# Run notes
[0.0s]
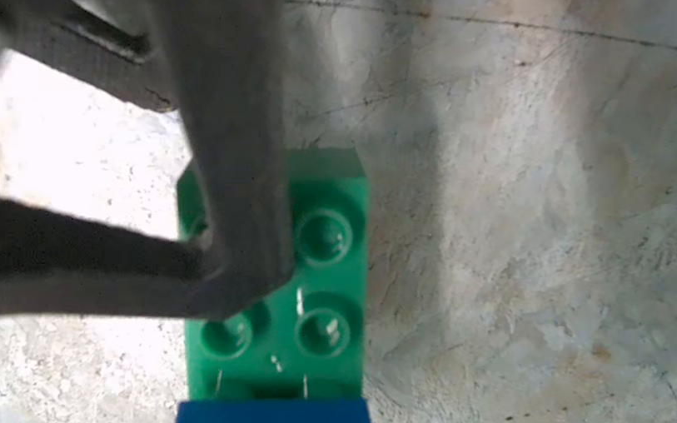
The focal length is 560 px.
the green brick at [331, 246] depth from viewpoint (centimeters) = 9
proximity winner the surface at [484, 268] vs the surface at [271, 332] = surface at [271, 332]
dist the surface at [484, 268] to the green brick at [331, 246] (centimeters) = 6
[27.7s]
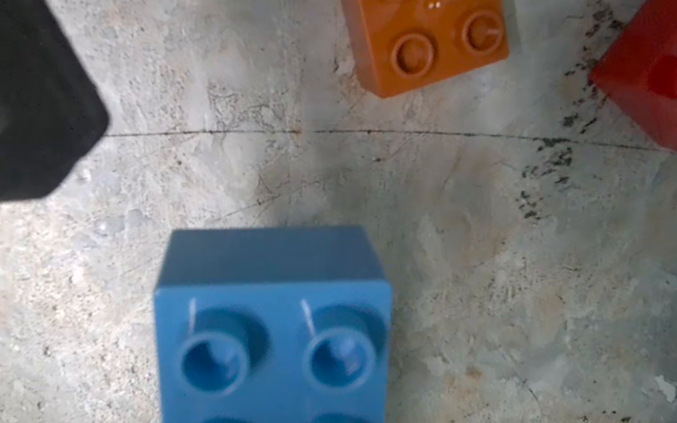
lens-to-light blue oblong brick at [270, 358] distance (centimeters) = 7
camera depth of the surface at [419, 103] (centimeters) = 15
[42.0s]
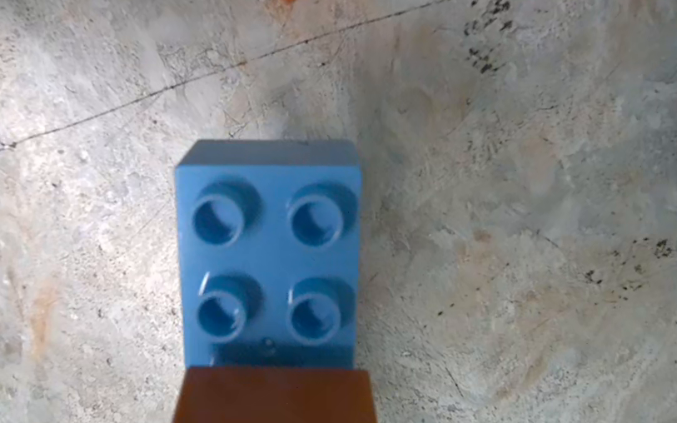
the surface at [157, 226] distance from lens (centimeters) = 17
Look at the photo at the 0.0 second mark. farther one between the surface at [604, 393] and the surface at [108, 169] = surface at [604, 393]
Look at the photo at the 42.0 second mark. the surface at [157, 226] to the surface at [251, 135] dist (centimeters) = 4
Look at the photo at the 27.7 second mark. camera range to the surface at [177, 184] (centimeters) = 14
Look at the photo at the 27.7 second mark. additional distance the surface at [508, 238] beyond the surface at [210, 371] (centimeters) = 10
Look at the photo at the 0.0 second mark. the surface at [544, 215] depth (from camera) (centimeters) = 14
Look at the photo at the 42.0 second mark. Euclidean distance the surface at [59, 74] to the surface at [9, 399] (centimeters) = 11
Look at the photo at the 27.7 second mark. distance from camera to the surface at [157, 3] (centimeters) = 13
